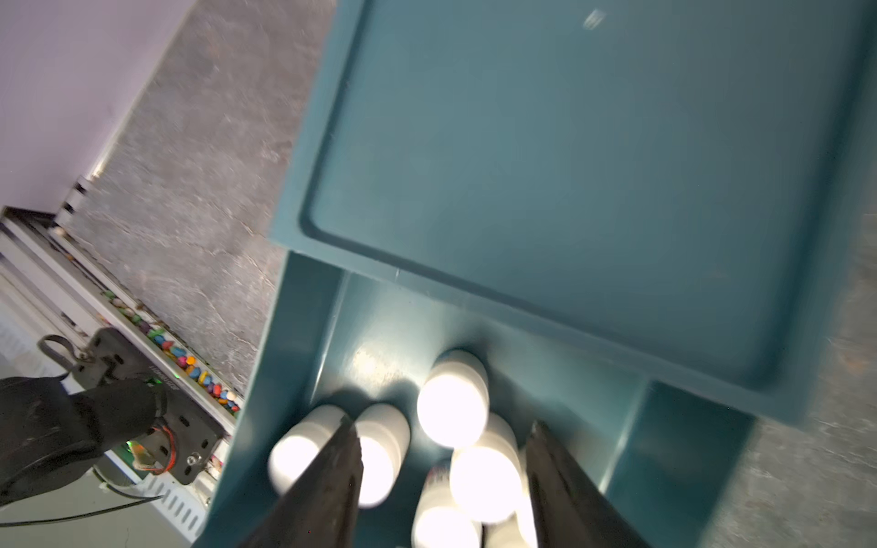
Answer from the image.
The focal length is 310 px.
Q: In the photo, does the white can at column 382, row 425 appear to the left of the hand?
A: Yes.
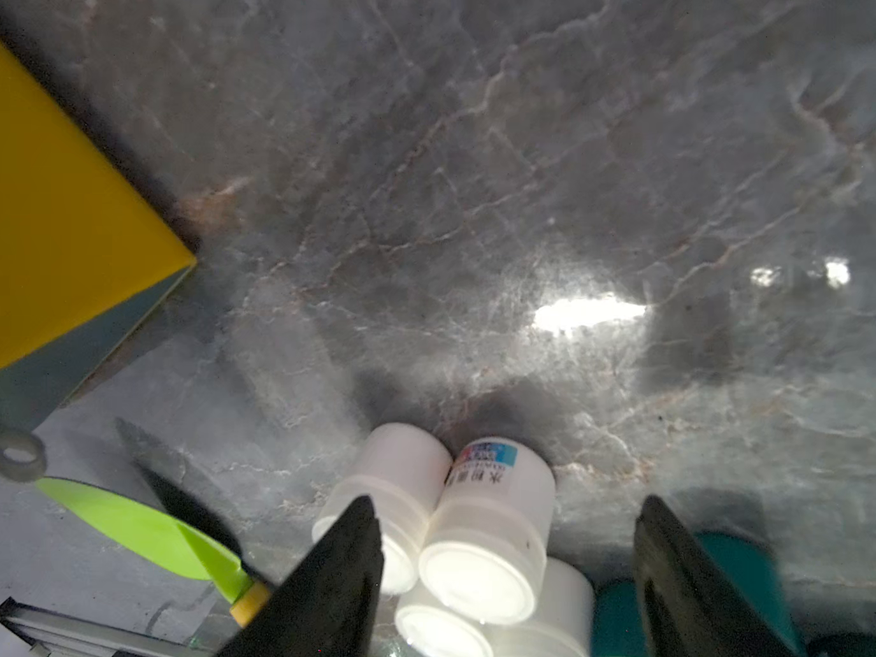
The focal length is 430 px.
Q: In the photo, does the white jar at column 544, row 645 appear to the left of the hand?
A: No.
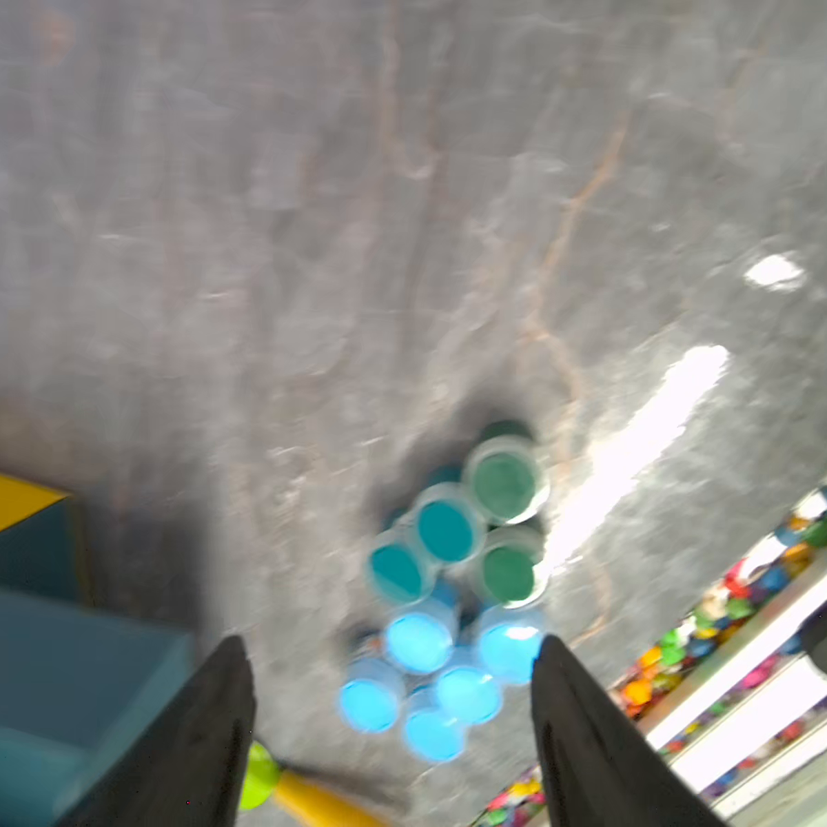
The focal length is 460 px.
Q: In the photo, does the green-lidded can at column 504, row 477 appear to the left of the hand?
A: No.
